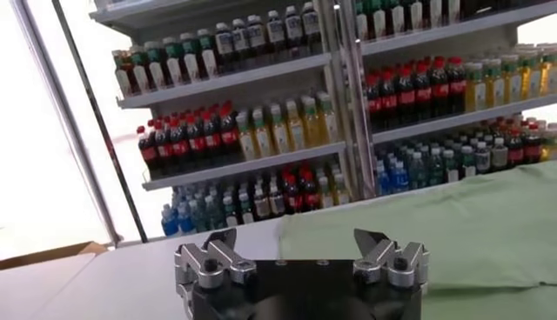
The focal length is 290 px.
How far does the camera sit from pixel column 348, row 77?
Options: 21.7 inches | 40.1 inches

40.1 inches

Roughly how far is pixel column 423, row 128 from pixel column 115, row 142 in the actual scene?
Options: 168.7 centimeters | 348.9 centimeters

168.7 centimeters

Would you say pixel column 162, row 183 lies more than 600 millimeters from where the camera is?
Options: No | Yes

Yes

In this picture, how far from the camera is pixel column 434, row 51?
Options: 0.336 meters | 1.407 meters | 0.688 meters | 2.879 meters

1.407 meters

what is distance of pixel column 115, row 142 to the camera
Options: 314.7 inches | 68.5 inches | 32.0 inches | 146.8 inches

68.5 inches

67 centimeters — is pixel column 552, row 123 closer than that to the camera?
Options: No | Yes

No

